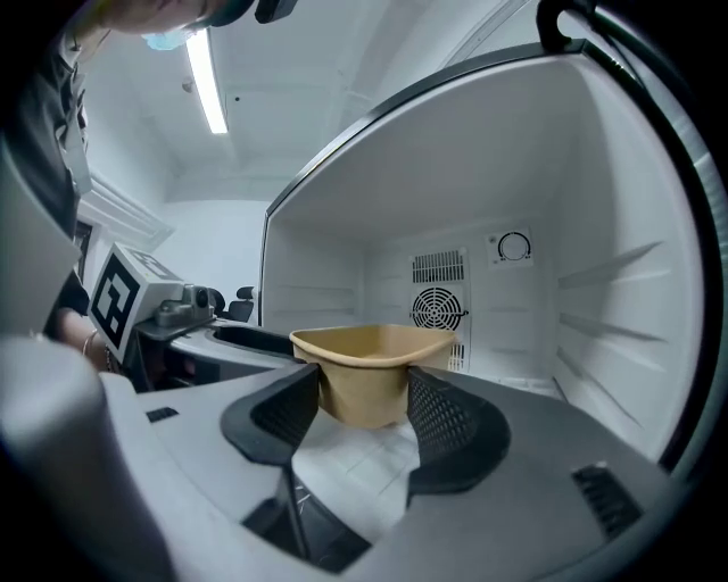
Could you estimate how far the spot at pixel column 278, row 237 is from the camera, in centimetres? 26
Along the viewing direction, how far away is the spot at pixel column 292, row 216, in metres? 0.24
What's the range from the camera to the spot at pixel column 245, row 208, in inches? 80
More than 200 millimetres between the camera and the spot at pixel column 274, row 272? yes
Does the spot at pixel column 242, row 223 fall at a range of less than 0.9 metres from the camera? no
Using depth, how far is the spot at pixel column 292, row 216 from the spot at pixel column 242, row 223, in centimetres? 251
